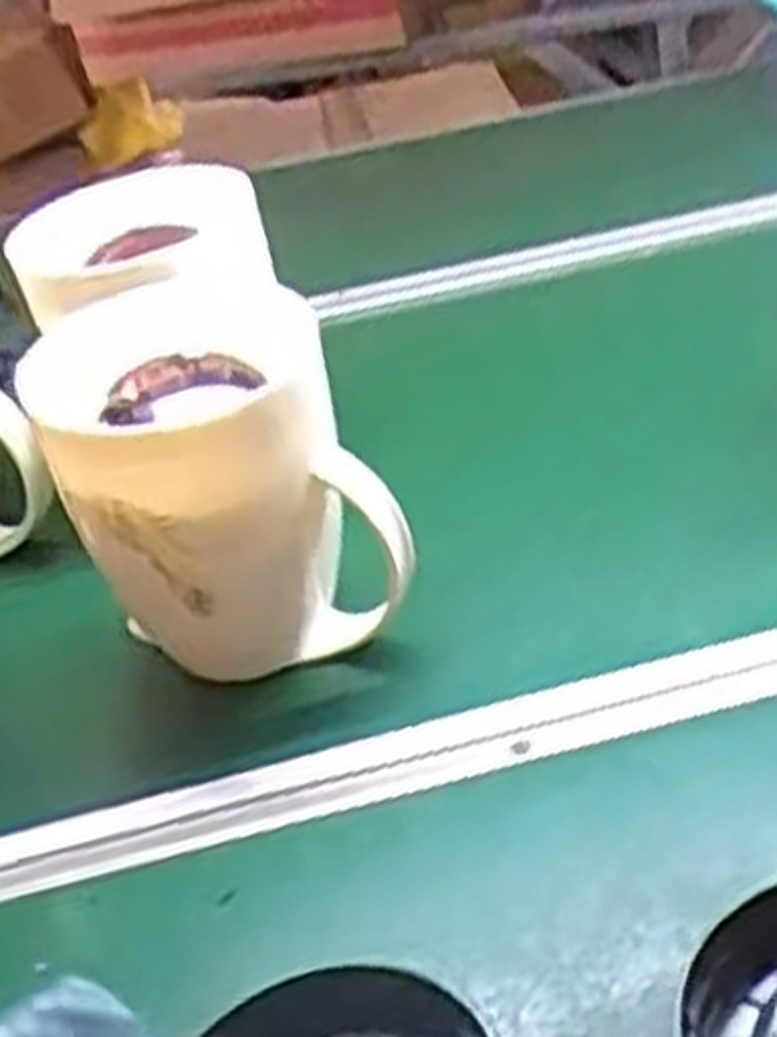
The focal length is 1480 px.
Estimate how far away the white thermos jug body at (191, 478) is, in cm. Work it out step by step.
Endpoints: (130, 290), (301, 665)
Physical size ≈ 20.4 cm
Apparent size = sqrt((301 - 130)^2 + (665 - 290)^2) = 412 px
Distance = focal length * physical size / apparent size = 1480 * 20.4 / 412 = 73.3 cm
